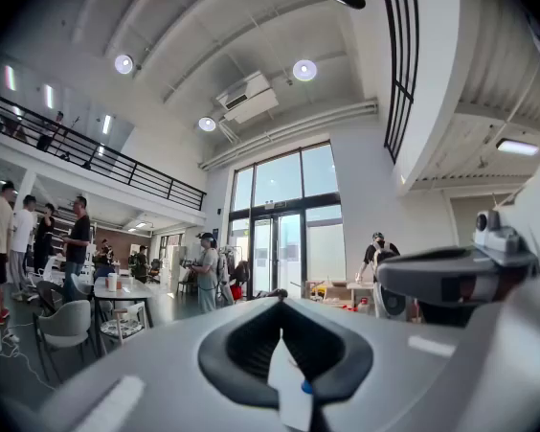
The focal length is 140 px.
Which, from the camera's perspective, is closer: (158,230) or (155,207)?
(155,207)

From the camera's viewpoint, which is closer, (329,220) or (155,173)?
(329,220)

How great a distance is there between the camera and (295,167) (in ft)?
13.68

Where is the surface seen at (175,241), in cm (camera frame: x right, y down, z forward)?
(-410.1, 106.6, 562.0)

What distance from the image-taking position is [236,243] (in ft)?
14.47

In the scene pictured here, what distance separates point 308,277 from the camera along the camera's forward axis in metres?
3.10

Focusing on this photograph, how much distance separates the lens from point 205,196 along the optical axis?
5.47 metres

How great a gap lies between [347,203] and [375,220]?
70.8 centimetres

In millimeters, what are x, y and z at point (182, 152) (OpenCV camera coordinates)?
(-3216, -2348, 4708)

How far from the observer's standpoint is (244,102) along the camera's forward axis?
3.34 metres

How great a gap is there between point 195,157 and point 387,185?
6.25 m

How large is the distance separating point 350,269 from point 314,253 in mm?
928

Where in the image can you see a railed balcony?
(93, 150)

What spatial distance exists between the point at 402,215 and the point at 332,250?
1.66 m

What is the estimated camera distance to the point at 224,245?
4488mm

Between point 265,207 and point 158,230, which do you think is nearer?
point 265,207

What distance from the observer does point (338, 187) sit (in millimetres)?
3099

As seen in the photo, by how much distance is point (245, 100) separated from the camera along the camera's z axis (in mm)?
3003
